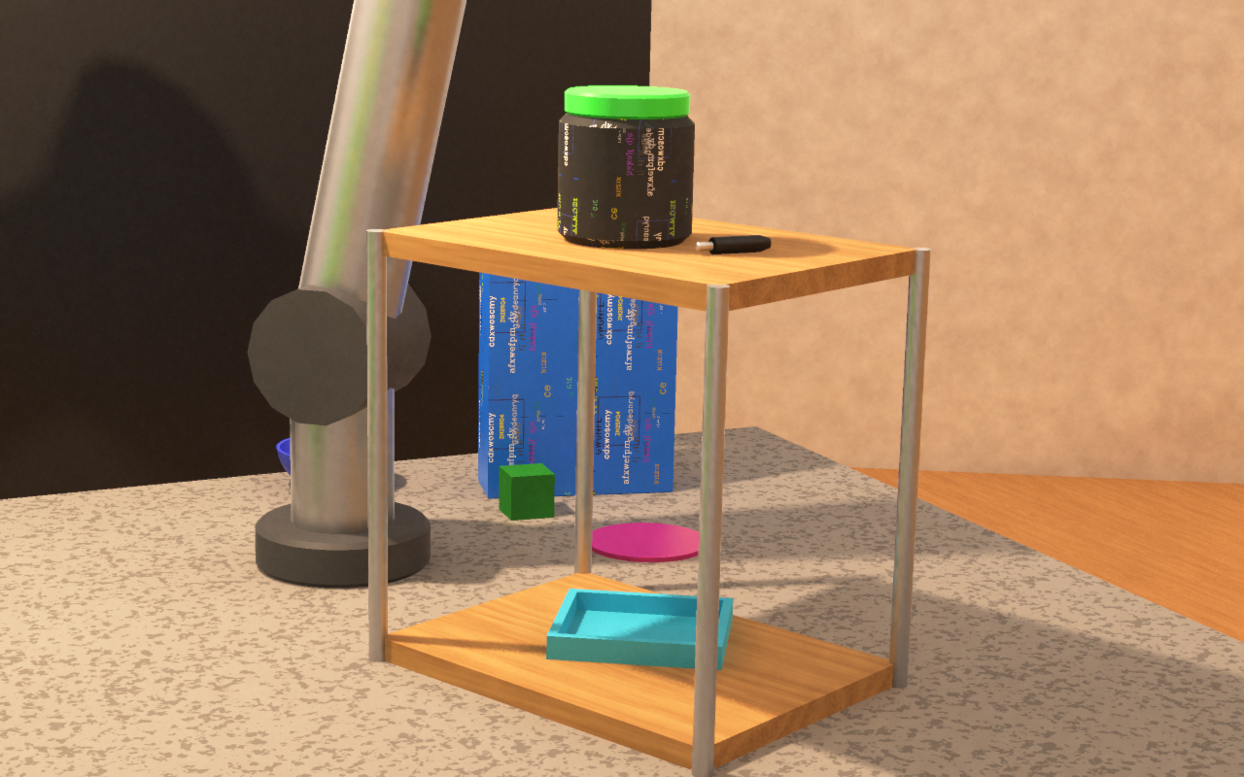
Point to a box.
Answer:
[546, 387]

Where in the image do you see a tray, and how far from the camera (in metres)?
[632,628], 1.428 metres

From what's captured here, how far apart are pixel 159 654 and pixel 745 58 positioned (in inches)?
146.76

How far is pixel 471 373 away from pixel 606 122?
1.003 metres

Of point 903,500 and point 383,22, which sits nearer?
point 903,500

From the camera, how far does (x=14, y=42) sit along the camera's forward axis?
1.975m

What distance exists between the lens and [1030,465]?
5.116 meters

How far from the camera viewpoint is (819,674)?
135.7 centimetres

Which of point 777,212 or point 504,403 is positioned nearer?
point 504,403

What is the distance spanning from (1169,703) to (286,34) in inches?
45.45

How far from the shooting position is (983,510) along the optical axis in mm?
4796

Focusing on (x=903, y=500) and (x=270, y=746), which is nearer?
(x=270, y=746)

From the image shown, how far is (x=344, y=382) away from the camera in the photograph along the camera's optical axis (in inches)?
60.22

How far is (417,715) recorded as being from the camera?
1314 mm

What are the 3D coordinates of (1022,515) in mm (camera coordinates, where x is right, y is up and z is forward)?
(920, -291, 4763)

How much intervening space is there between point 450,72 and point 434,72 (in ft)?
0.084

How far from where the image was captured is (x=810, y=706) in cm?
131.0

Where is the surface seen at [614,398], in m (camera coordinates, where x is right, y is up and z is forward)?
(-0.006, -0.009, 1.816)

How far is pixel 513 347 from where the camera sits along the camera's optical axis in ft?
5.862
